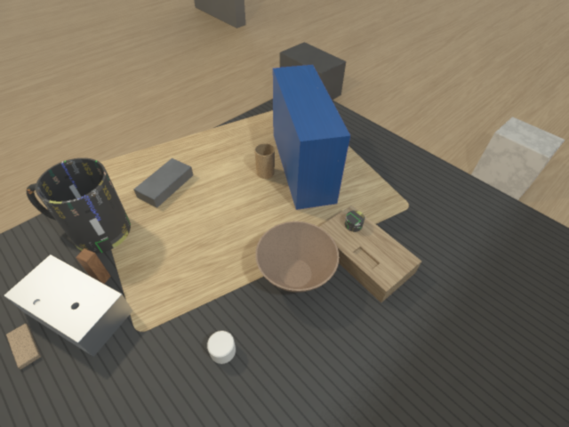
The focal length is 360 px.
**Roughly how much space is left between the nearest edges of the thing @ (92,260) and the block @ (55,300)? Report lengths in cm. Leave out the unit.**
1

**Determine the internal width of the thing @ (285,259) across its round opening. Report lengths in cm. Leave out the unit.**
11

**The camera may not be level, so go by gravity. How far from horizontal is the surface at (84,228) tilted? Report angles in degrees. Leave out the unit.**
89

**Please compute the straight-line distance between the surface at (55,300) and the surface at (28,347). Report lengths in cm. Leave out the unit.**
7

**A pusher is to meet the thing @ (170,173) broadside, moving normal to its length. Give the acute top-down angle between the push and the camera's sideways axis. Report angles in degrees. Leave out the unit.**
29

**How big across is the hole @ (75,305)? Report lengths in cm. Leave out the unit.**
1

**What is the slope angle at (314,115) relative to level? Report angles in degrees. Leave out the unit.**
0

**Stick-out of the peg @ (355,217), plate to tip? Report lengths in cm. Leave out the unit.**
2

